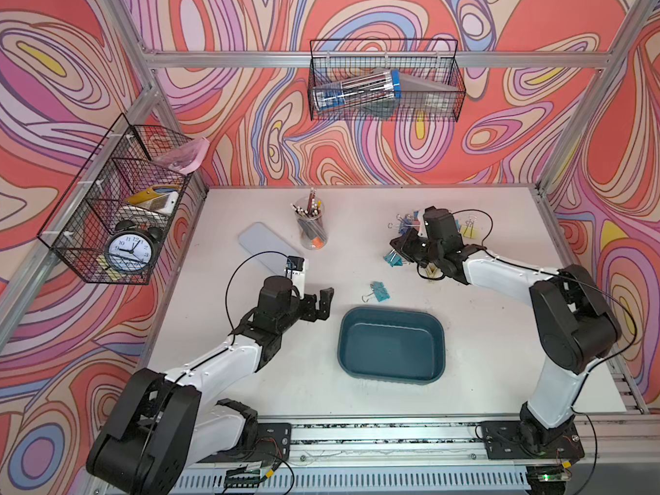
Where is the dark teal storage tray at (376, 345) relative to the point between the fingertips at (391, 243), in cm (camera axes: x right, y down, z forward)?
-4.4, 25.0, -6.1
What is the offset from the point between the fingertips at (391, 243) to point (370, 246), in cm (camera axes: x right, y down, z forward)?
-5.1, 1.7, 12.2
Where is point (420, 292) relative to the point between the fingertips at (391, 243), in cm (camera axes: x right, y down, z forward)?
8.2, 13.6, 2.9
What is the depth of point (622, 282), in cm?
90.0
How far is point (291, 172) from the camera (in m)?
1.22
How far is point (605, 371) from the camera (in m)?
0.85
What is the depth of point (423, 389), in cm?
81.7
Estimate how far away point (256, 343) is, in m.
0.62
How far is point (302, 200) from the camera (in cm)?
98.5
